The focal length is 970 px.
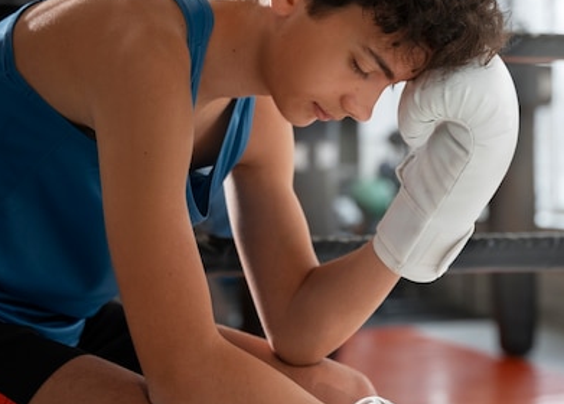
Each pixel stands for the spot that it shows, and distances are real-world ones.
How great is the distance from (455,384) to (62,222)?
2353mm

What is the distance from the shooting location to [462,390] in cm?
303

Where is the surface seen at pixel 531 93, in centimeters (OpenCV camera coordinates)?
(94, -41, 360)

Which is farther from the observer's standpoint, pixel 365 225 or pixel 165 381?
pixel 365 225

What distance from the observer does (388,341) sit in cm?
401

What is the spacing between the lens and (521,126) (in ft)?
11.5

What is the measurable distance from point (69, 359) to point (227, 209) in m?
0.40

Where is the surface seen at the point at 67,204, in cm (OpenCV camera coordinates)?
(-21, 0, 97)

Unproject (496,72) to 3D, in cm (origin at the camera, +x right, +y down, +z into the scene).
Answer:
(24, -14, 106)

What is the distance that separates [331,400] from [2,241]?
0.39 metres

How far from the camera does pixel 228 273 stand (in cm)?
126

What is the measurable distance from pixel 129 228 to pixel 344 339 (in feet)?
1.23

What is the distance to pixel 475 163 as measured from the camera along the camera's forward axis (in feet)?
3.52

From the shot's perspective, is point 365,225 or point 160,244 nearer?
point 160,244

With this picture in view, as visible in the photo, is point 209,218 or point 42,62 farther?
point 209,218

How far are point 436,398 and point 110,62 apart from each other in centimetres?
222

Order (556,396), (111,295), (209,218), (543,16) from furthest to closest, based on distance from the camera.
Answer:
(543,16) → (556,396) → (209,218) → (111,295)

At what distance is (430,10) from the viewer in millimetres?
907

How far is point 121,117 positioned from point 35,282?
227 millimetres

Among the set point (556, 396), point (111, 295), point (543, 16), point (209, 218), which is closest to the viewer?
point (111, 295)

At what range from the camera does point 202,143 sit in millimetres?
1124

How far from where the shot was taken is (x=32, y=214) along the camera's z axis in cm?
96

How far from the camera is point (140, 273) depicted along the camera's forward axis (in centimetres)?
84
